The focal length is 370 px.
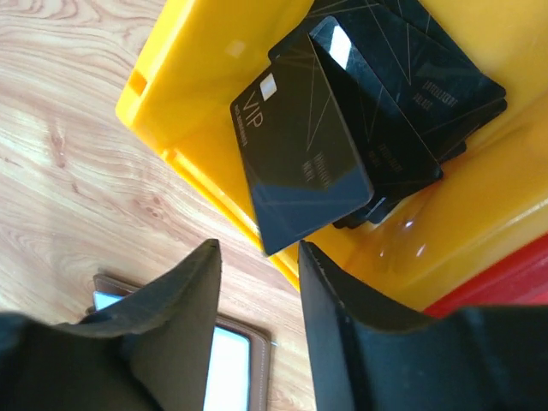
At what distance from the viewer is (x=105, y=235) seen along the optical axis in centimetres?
28.1

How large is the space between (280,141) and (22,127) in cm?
23.0

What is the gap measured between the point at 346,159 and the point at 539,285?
0.217 ft

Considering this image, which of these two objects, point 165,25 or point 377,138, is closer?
point 165,25

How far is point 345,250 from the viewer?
177 mm

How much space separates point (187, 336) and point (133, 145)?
0.609 ft

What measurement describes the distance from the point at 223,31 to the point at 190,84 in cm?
2.3

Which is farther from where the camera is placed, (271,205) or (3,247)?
(3,247)

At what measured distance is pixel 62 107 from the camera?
0.809 ft

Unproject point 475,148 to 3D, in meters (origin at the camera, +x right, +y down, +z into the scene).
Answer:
(0.086, -0.024, 0.159)

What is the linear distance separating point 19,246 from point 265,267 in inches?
10.15

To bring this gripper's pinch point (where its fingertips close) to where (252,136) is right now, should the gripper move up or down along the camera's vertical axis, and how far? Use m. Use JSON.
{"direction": "up", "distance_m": 0.047}

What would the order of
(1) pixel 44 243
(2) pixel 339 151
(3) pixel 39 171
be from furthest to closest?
1. (1) pixel 44 243
2. (3) pixel 39 171
3. (2) pixel 339 151

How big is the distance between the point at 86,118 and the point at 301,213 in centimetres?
18.4

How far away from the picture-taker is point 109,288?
292 millimetres

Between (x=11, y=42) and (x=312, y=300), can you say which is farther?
(x=11, y=42)

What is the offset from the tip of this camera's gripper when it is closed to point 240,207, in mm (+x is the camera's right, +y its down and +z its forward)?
(-4, -16, 12)

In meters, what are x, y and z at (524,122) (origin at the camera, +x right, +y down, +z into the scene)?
(0.094, -0.031, 0.139)

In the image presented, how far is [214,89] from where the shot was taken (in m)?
0.15

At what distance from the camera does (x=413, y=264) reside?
0.12 metres

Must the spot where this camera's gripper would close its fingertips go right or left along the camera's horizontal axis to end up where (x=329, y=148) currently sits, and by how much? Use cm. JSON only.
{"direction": "right", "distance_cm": 3.1}

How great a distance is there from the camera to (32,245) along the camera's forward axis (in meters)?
0.33

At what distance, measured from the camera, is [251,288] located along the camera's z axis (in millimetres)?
243

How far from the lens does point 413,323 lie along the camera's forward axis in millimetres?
71

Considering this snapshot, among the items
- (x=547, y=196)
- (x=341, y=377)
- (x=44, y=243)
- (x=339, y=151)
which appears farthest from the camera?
(x=44, y=243)

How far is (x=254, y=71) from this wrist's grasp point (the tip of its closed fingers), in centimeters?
8.0

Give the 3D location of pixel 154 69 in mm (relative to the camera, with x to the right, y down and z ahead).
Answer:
(-39, -44, 117)
